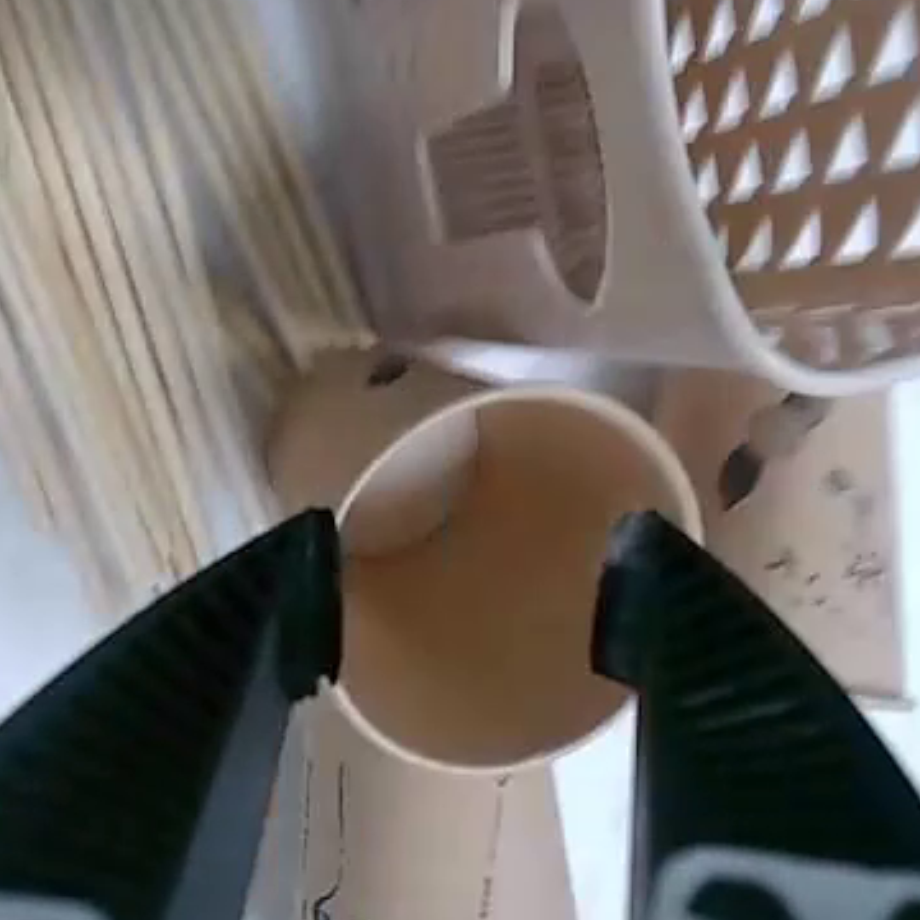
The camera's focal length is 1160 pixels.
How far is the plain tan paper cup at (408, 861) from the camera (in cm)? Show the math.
Real size ≈ 5.4 cm
Opposite edges: (305, 861), (563, 861)
Size in the image = 563 - 305 = 258 px
Distance = focal length × real size / size in the image = 1160 × 5.4 / 258 = 24.3 cm
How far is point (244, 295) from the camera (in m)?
0.275
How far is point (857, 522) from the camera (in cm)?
27.1
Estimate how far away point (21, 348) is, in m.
0.261
